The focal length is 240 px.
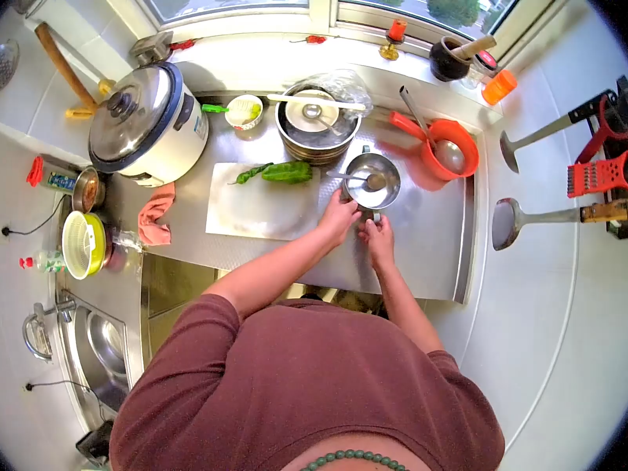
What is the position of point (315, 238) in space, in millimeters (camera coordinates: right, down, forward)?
(3, 5, 429)

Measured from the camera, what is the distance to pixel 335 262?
0.772m

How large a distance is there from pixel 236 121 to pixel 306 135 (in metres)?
0.222

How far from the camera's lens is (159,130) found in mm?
388

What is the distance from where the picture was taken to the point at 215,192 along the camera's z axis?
1.989 feet

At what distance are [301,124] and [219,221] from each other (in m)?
0.327

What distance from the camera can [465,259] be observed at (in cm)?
59.9

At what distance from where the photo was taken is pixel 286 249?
0.403m

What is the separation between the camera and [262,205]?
599mm

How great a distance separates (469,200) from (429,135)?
0.229m

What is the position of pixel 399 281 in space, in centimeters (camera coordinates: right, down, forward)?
(17.1, 9.1, 45.6)

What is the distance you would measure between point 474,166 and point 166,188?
0.879 m

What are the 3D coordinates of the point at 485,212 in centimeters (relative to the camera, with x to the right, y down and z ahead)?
(48.1, -6.3, 54.9)

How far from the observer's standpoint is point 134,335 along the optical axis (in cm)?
57.7

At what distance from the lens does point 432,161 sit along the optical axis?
0.633 metres

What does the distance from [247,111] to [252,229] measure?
1.092 ft

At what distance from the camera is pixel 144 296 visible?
0.638 metres

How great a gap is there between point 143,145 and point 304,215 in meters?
0.426
